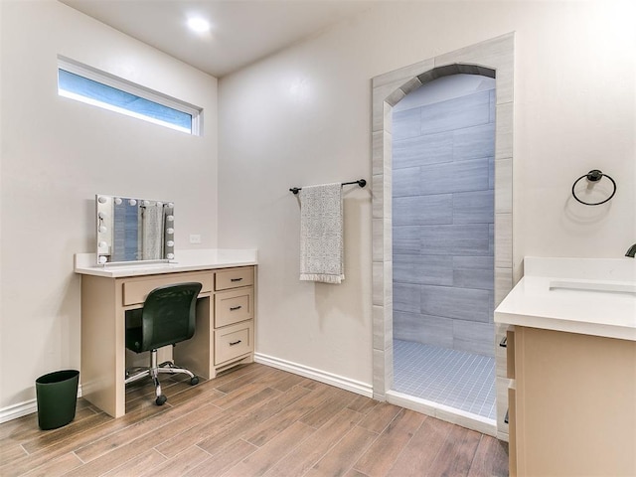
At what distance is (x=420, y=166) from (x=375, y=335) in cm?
192

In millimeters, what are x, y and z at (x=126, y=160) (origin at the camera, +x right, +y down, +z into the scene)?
(-1535, -626, 2676)

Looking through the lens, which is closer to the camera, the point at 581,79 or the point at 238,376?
the point at 581,79

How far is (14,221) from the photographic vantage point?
2.10 meters

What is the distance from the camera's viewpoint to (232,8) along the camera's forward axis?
7.74ft

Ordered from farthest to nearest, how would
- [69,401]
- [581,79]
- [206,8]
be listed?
1. [206,8]
2. [69,401]
3. [581,79]

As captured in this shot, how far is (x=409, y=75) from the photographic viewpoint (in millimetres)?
2164

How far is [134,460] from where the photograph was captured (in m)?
1.65

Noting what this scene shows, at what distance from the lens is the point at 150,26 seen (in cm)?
255

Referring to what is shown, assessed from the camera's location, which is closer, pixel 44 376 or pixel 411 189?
pixel 44 376

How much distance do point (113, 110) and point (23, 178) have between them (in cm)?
84

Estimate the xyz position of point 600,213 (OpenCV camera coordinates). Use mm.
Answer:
(1351, -121, 1594)

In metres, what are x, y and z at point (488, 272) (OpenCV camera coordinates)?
(1.55, 0.31, 3.04)

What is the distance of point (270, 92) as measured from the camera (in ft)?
9.65

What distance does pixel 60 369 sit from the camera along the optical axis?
2281 mm

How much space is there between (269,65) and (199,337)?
2405 millimetres

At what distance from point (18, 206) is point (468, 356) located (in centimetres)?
366

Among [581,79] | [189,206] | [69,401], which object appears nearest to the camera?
[581,79]

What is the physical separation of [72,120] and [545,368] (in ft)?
9.96

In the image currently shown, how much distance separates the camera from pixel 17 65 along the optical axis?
2.12 meters

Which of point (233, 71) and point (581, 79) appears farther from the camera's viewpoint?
point (233, 71)

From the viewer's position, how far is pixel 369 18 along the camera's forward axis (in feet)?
7.73

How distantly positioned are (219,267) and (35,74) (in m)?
1.76
